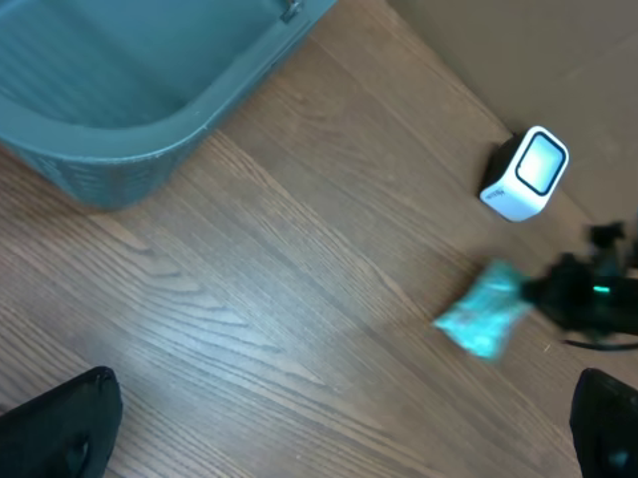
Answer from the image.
(1) Is pixel (477,90) or is pixel (584,299) the farther one from the camera?
Solution: pixel (477,90)
(2) Quick check: how far is pixel (69,129) from pixel (375,80), in m? Leave out the unit.
Solution: 0.469
(3) Under 0.2m from the camera, pixel (69,129)?
Solution: no
(4) Depth reading at pixel (481,314), in m? Leave out the unit.
Solution: 0.565
